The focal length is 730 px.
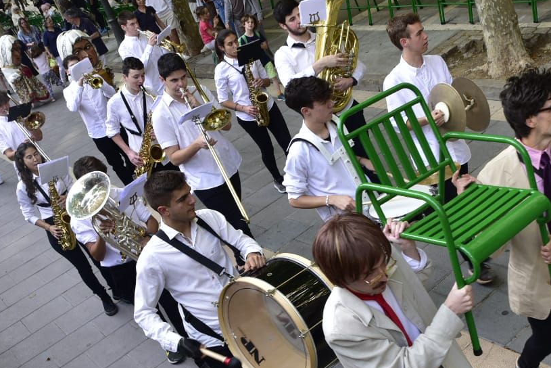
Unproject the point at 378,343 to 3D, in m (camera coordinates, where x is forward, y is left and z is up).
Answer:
(2.77, -0.40, -0.61)

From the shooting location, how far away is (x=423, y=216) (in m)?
3.73

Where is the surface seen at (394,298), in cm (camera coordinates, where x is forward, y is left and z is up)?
(297, -49, -47)

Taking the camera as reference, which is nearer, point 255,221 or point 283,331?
point 283,331

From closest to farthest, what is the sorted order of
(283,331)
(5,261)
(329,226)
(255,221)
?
(329,226), (283,331), (255,221), (5,261)

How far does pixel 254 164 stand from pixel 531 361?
5.82m

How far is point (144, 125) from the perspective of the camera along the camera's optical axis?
7501 mm

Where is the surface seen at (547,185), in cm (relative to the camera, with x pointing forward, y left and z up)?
(333, -127, -1)

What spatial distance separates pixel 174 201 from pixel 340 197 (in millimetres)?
1034

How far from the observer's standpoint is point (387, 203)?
357 centimetres

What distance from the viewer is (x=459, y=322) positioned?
2765 mm

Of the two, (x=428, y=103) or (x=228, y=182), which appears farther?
(x=228, y=182)

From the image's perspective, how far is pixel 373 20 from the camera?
13570mm

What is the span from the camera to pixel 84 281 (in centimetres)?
711

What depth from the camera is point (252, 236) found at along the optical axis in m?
7.58

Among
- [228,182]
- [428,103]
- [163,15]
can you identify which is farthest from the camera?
[163,15]

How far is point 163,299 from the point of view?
16.7 ft

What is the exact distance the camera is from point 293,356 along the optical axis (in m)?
3.89

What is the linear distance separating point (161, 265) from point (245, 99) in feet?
11.8

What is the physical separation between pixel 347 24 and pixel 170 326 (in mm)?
3800

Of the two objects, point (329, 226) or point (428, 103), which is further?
point (428, 103)

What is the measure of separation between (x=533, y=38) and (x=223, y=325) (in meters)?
7.09

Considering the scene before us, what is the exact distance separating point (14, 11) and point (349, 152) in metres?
25.4
